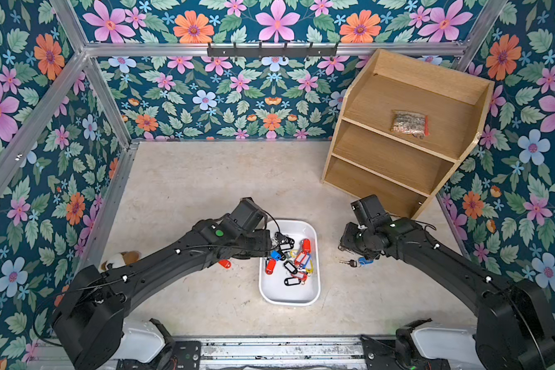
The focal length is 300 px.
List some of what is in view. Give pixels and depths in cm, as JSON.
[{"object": "wooden shelf unit", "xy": [406, 126], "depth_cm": 79.9}, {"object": "clear bag of small items", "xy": [416, 124], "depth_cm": 79.1}]
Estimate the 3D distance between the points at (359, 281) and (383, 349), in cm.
17.5
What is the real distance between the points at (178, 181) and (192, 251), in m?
0.609
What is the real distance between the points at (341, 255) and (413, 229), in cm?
34.9
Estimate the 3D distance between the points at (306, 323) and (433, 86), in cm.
76.6
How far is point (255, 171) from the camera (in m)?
1.135
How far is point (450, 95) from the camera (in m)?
0.887
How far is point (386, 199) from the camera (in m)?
1.032
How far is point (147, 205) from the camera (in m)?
1.043
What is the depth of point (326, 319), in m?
0.817
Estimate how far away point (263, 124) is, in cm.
120.7
